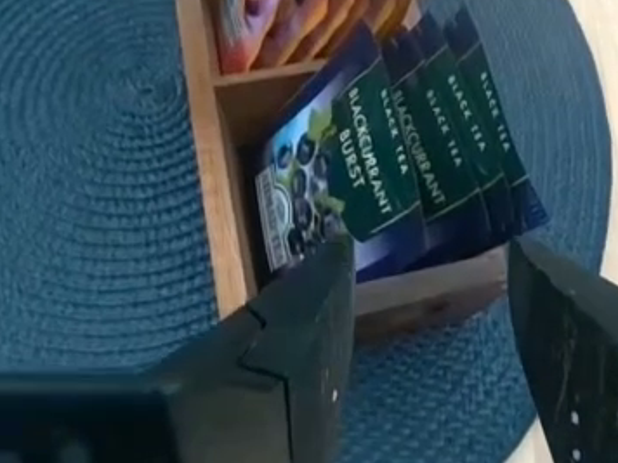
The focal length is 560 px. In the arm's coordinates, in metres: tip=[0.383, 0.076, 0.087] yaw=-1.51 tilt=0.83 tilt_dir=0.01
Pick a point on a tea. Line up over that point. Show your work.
Tea: pixel (349, 73)
Spot straight below the gripper: (402, 359)
Error right in the image: about -0.019 m
Error up in the image: about 0.065 m
Image right, in the arm's axes = (cos(yaw), sin(yaw)) = (cos(-1.51), sin(-1.51)) = (0.061, -0.998)
Image up, in the arm's axes = (-sin(yaw), cos(yaw)) = (0.998, 0.061)
Move = error right * image right + error up * image up = -0.019 * (0.061, -0.998) + 0.065 * (0.998, 0.061) = (0.064, 0.023) m
New position = tip + move = (0.383, 0.076) + (0.064, 0.023) = (0.447, 0.099) m
Distance to move = sqrt(0.064^2 + 0.023^2) = 0.068 m
Lined up already (within 0.02 m)? 0.068 >= 0.02, so no
